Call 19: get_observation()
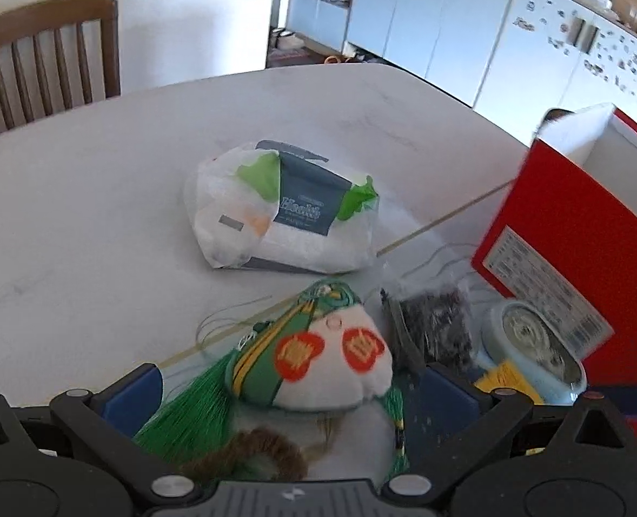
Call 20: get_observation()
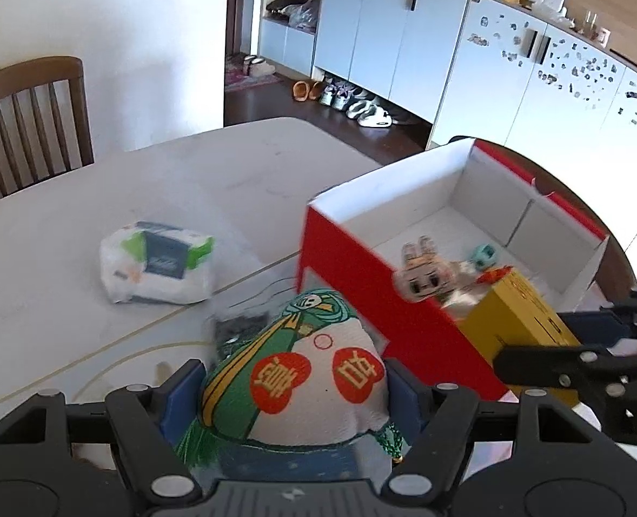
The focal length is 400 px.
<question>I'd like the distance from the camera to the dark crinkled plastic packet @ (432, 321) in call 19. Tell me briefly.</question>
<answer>0.208 m from the camera.</answer>
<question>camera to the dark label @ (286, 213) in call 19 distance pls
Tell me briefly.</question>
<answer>It's 0.232 m away.</answer>
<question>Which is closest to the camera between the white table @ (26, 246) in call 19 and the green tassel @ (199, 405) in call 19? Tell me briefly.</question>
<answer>That's the green tassel.</answer>
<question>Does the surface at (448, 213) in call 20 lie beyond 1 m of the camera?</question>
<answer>No.</answer>
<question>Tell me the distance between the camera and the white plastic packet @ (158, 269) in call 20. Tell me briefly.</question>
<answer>It's 0.351 m away.</answer>
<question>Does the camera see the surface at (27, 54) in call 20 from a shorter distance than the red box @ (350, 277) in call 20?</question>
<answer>No.</answer>
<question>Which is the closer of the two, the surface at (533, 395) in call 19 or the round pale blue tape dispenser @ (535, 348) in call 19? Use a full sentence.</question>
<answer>The surface at (533, 395) in call 19 is closer to the camera.</answer>
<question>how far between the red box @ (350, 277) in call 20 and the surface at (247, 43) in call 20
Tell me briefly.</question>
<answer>Close to 3.095 m.</answer>
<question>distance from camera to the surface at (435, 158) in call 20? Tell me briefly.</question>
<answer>0.430 m.</answer>
